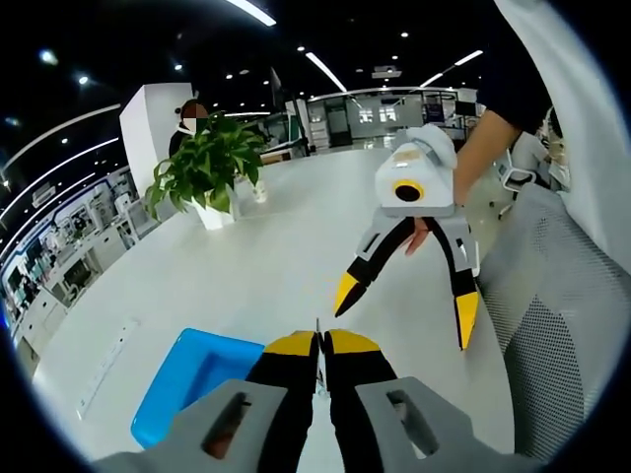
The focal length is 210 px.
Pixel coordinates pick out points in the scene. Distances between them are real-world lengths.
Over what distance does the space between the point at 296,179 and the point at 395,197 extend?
82.0 cm

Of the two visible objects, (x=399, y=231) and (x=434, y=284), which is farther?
(x=434, y=284)

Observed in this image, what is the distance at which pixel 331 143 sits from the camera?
17.735ft

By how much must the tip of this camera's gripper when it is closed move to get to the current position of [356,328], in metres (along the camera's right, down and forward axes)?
(0.041, 0.049, 0.112)

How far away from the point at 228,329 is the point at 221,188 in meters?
0.37

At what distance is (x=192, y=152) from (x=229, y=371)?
1.717 feet

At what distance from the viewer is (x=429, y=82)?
4078 millimetres

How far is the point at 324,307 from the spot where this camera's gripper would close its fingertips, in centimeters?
15.4

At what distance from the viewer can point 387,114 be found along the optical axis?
15.710 ft

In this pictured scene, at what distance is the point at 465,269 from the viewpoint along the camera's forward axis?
0.15m

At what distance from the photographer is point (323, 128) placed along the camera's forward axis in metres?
5.23

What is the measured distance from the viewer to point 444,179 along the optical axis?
0.498 ft

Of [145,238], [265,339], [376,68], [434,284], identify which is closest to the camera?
[265,339]

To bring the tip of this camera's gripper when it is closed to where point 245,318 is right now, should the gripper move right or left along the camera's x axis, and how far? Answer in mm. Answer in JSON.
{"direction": "left", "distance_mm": 108}

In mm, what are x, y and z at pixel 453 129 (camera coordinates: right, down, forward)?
(3327, -2695, 3875)

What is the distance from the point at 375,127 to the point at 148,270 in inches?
233.42

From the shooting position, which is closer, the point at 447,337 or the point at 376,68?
the point at 447,337

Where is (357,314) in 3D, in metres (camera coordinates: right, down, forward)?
(0.048, 0.096, 0.245)

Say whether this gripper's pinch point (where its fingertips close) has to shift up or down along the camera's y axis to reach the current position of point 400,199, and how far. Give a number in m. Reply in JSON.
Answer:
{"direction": "up", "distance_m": 0.094}

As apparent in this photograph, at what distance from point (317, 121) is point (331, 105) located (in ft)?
1.99

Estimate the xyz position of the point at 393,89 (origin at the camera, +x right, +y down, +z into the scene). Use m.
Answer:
(2.057, -4.100, 4.396)

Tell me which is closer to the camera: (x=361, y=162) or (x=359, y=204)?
(x=359, y=204)

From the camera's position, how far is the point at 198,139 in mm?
476

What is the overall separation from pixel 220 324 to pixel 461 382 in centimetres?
31.5

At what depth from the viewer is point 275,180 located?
103.8 cm

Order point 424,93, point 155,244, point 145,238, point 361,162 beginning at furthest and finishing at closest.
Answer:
point 424,93 → point 361,162 → point 145,238 → point 155,244

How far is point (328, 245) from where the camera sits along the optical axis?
1.308 feet
